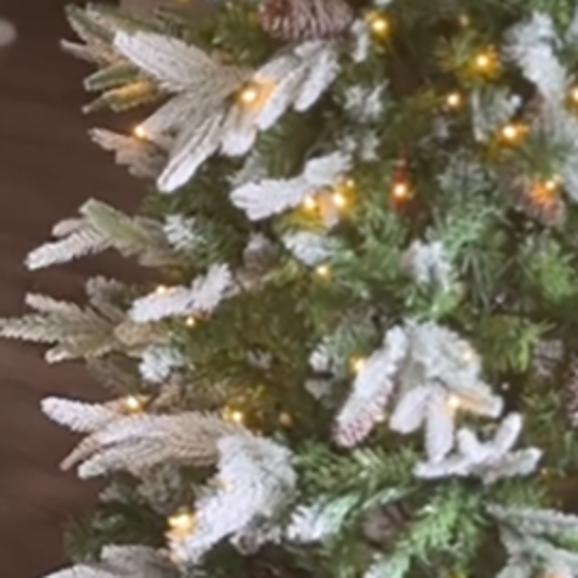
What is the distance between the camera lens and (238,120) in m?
1.58

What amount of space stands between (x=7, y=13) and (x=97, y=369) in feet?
6.67

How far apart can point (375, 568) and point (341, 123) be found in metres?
0.32

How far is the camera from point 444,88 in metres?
1.57

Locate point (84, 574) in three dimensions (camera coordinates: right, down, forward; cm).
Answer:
(-16, 23, 178)

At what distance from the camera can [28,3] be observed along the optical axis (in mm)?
3879

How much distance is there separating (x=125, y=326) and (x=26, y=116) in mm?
1676

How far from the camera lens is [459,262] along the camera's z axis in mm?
1602

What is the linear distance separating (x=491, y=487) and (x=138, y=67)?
40cm

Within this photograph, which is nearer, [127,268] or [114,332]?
[114,332]

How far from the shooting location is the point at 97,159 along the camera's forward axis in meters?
3.28

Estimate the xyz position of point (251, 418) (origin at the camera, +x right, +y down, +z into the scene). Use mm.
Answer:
(-28, 98, 1711)

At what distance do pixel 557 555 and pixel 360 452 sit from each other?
6.3 inches

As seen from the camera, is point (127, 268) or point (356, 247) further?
point (127, 268)

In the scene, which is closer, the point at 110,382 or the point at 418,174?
the point at 418,174

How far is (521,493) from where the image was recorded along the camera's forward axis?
1.63 m

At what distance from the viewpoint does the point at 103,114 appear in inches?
134

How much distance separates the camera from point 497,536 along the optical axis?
1654mm

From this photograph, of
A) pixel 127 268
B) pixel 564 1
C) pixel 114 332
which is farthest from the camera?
pixel 127 268

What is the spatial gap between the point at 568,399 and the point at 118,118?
5.81 ft

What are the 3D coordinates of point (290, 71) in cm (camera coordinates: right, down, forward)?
(0, -15, 156)

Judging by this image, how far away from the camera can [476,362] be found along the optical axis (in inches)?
62.9

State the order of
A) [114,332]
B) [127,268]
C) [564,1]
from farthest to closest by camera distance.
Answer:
[127,268] → [114,332] → [564,1]
